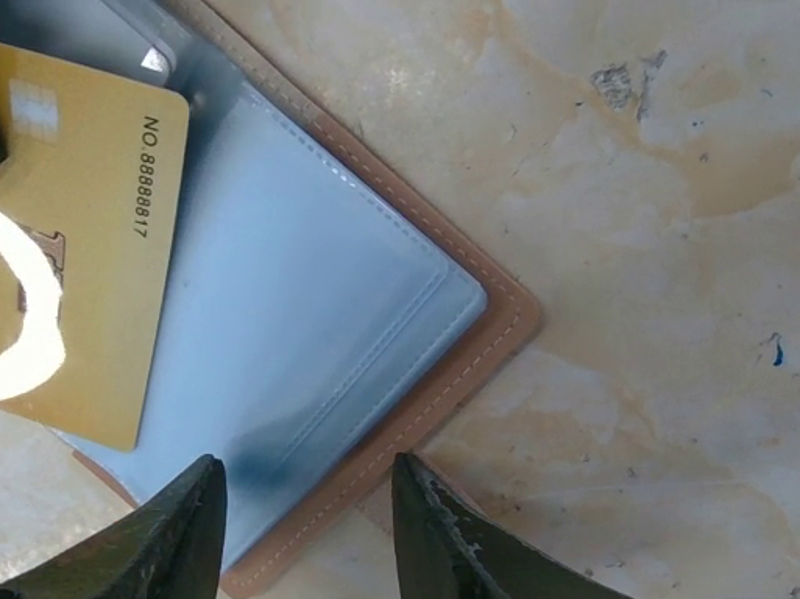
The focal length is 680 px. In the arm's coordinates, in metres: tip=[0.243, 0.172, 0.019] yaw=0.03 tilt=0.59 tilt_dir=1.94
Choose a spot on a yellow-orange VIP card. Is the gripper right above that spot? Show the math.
Yellow-orange VIP card: at (42, 244)
Where the gripper would land: (308, 467)
Offset right in the picture ≈ -0.054 m
Offset up in the picture ≈ 0.049 m
Picture right, in the arm's axes = (cos(yaw), sin(yaw)) = (cos(0.03), sin(0.03)) = (1.000, 0.030)
Picture up, in the arm's axes = (-sin(yaw), cos(yaw)) = (-0.030, 1.000)
Move = offset right * picture right + offset up * picture up = -0.054 * (1.000, 0.030) + 0.049 * (-0.030, 1.000) = (-0.055, 0.047) m
New position = tip + move = (0.243, 0.172) + (-0.055, 0.047) = (0.188, 0.219) m
Distance to move = sqrt((-0.055)^2 + 0.047^2) = 0.072 m
Lined up (within 0.02 m)? 0.072 >= 0.02, so no
